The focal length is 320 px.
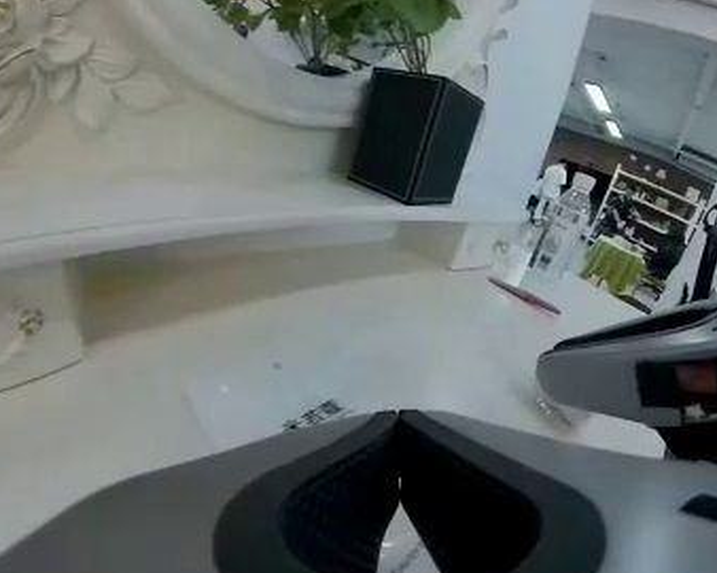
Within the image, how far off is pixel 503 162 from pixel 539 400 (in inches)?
21.72

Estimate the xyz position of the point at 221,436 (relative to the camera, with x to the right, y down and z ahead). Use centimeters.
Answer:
(-7.1, 7.7, 15.4)

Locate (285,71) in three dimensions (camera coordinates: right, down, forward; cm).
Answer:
(-6.6, -18.3, 23.8)

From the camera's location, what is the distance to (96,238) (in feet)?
0.416

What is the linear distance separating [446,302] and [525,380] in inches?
4.72

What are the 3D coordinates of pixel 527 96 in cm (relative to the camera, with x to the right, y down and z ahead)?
(35.5, -40.3, 55.7)

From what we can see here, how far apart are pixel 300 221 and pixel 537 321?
29.3 centimetres

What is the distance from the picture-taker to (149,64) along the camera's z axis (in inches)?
7.24

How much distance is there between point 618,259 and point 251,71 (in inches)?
175.18

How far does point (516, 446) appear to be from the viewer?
0.079 m

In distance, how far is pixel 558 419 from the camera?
0.210 m

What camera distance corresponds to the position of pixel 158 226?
148 mm

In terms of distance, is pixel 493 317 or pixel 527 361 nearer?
pixel 527 361

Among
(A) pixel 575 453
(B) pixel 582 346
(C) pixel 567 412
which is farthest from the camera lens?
(C) pixel 567 412

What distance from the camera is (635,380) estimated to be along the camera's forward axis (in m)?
0.093

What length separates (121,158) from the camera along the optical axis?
207 mm

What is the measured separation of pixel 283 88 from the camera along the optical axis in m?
0.246

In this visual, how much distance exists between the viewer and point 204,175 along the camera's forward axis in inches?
9.63

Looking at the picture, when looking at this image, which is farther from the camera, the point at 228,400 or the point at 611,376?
the point at 228,400

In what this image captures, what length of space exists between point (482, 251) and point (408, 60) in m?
0.268

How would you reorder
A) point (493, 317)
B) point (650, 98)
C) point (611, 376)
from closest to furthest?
point (611, 376)
point (493, 317)
point (650, 98)

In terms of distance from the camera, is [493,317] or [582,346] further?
[493,317]

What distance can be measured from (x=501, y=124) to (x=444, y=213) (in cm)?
35.5
